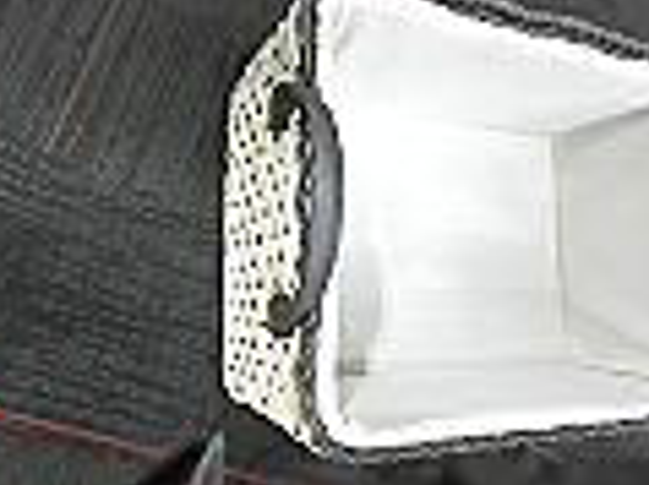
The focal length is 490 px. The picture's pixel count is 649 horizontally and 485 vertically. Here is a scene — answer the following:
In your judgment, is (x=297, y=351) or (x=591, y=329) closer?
(x=297, y=351)

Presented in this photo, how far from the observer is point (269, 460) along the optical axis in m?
0.422

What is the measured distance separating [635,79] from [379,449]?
361mm

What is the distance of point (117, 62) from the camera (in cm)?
40.3

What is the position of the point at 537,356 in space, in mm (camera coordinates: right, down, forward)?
(221, 120, 528)

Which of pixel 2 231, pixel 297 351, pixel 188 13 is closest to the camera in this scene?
pixel 297 351

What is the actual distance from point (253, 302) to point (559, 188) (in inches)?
15.04

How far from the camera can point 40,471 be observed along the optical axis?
13.59 inches

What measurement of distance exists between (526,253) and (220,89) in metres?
0.357

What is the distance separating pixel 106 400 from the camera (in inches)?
14.59

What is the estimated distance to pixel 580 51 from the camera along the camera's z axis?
384 mm

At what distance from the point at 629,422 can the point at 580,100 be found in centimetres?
27.5

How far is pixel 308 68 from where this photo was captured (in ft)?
0.944

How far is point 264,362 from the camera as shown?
0.325 metres

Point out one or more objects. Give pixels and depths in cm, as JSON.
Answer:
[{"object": "basket", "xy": [471, 242], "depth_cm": 51.6}]

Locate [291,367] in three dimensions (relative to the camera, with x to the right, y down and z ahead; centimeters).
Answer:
(-2.0, 7.4, 28.6)

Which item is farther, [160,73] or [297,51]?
[160,73]

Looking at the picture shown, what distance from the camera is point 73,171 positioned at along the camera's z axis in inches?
14.92
